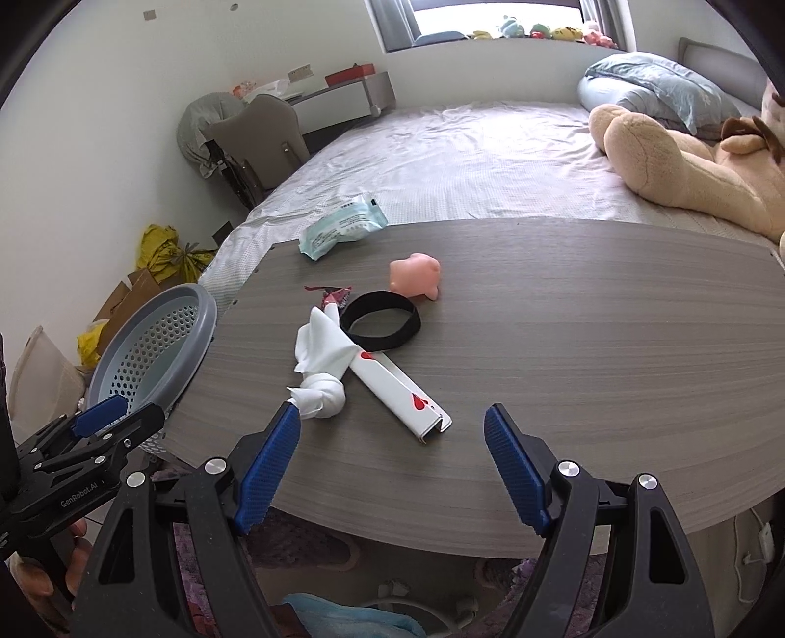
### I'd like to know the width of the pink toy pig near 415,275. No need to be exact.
About 4 centimetres

